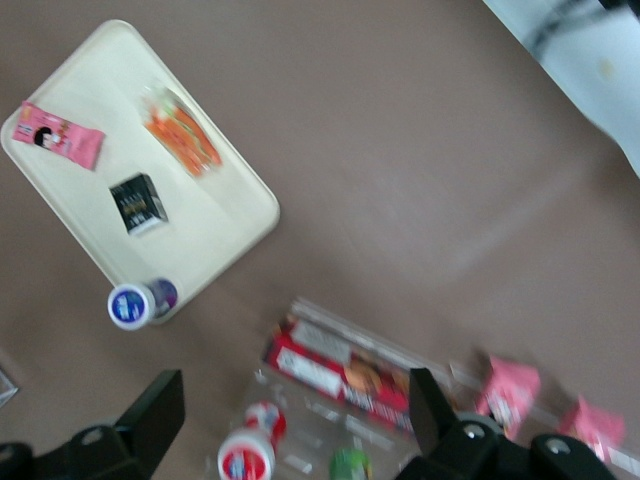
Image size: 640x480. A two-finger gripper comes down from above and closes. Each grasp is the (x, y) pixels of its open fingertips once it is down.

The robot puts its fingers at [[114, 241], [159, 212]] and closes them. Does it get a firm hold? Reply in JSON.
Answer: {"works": false, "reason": "finger_hits_object"}

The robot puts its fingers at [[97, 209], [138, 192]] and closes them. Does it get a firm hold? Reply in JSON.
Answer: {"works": false, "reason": "finger_hits_object"}

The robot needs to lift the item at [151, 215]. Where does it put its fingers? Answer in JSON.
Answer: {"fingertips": [[129, 239], [172, 204]]}

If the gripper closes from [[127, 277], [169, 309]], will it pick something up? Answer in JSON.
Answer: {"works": true}

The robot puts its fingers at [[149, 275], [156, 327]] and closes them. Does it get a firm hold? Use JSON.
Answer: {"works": true}

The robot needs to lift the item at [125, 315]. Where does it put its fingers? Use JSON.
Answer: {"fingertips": [[133, 274], [151, 329]]}

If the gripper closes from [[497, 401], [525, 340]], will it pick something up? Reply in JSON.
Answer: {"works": false, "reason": "finger_hits_object"}

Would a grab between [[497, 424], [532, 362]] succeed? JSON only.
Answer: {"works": true}

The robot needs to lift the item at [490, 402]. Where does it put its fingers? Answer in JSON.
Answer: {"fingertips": [[492, 422], [508, 357]]}

